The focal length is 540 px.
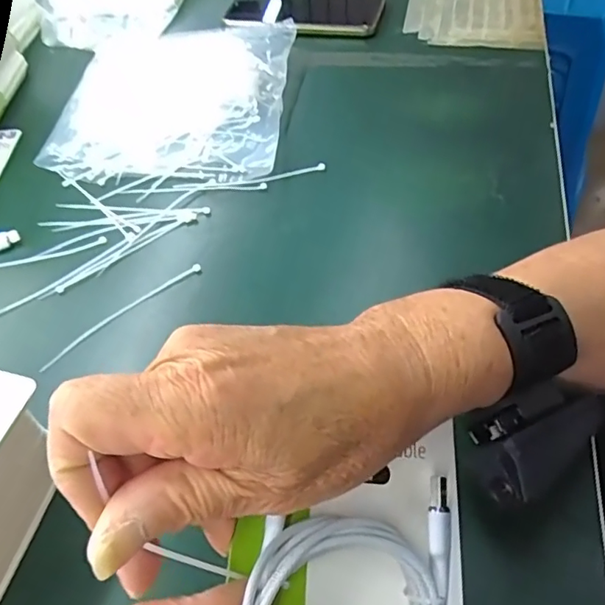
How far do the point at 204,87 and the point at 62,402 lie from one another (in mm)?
389

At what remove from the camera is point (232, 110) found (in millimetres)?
476

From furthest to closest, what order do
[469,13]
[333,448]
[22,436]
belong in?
[469,13]
[22,436]
[333,448]

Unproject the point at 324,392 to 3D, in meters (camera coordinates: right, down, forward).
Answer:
(0.007, 0.030, 0.180)

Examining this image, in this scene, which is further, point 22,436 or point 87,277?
point 87,277

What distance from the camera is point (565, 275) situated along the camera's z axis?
0.846 ft

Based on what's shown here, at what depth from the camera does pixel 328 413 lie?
179mm

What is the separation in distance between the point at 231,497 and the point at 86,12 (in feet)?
2.036

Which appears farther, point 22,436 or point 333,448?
point 22,436

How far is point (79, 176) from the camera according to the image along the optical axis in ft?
1.455

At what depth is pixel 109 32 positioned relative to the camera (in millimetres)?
576

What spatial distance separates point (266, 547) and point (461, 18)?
522mm

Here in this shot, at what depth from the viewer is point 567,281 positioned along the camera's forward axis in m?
0.256

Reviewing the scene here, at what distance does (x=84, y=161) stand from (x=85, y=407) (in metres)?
0.347

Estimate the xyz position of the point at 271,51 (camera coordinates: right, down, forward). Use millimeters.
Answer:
(-29, -230, 497)

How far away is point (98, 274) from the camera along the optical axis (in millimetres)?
378

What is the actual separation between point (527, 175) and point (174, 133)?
283 mm

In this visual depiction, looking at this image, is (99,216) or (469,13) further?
(469,13)

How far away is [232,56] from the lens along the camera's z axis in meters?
0.492

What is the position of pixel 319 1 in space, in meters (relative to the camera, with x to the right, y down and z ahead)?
(0.016, -0.288, 0.519)

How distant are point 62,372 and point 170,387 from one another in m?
0.196

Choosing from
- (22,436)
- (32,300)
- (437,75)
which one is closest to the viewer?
(22,436)

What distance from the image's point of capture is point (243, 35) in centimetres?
50.4
